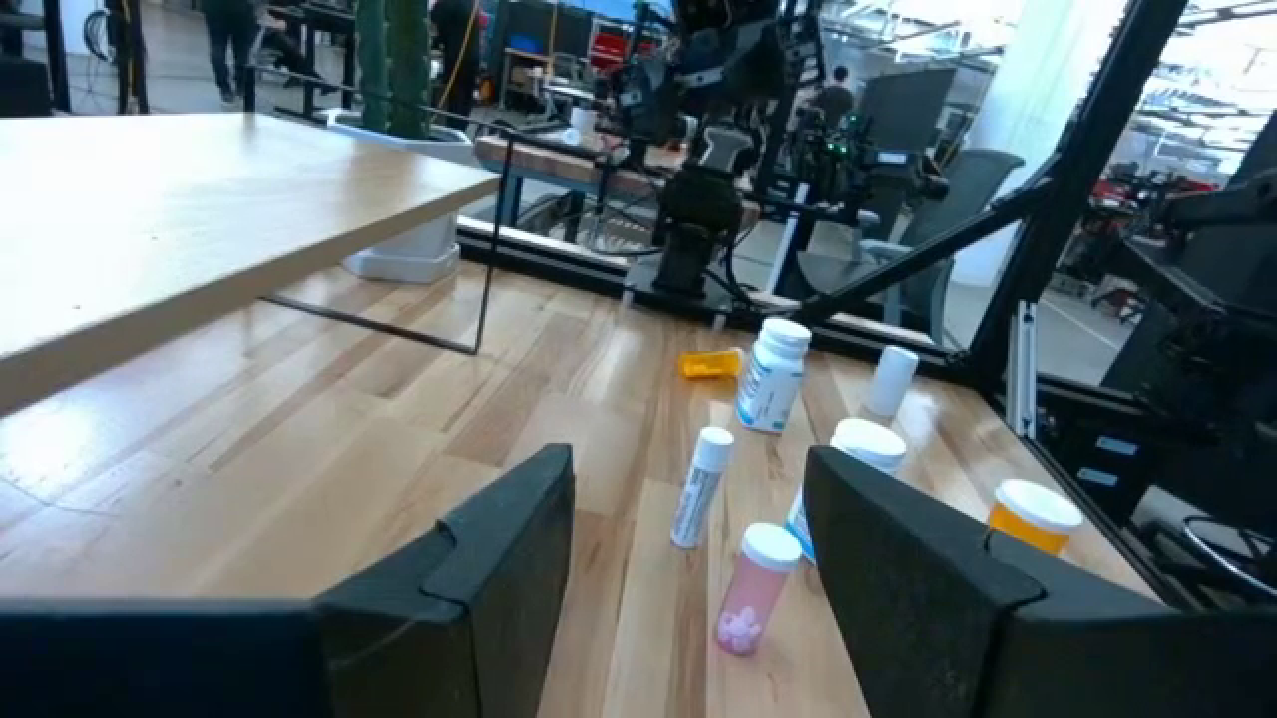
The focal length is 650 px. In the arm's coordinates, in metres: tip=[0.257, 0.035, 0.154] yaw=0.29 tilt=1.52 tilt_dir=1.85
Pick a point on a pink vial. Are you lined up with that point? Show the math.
Pink vial: pixel (769, 559)
Going straight down, the gripper lands: below the image
Error right in the image ≈ 0.071 m
Error up in the image ≈ 0.134 m
Image right, in the arm's axes = (cos(yaw), sin(yaw)) = (cos(0.29), sin(0.29)) = (0.958, 0.286)
Image up, in the arm's axes = (-sin(yaw), cos(yaw)) = (-0.286, 0.958)
Move = error right × image right + error up × image up = 0.071 × (0.958, 0.286) + 0.134 × (-0.286, 0.958) = (0.030, 0.149) m
New position = tip + move = (0.257, 0.035) + (0.030, 0.149) = (0.287, 0.184) m
Length of the move = √(0.030² + 0.149²) = 0.152 m
Lined up (within 0.02 m)? 0.152 ≥ 0.02, so no
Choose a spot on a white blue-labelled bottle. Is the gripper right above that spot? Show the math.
White blue-labelled bottle: pixel (773, 375)
Going straight down, the gripper lands: below the image
Error right in the image ≈ 0.120 m
Error up in the image ≈ 0.373 m
Image right, in the arm's axes = (cos(yaw), sin(yaw)) = (cos(0.29), sin(0.29)) = (0.958, 0.286)
Image up, in the arm's axes = (-sin(yaw), cos(yaw)) = (-0.286, 0.958)
Move = error right × image right + error up × image up = 0.120 × (0.958, 0.286) + 0.373 × (-0.286, 0.958) = (0.008, 0.392) m
New position = tip + move = (0.257, 0.035) + (0.008, 0.392) = (0.265, 0.427) m
Length of the move = √(0.008² + 0.392²) = 0.392 m
Lined up (within 0.02 m)? 0.392 ≥ 0.02, so no
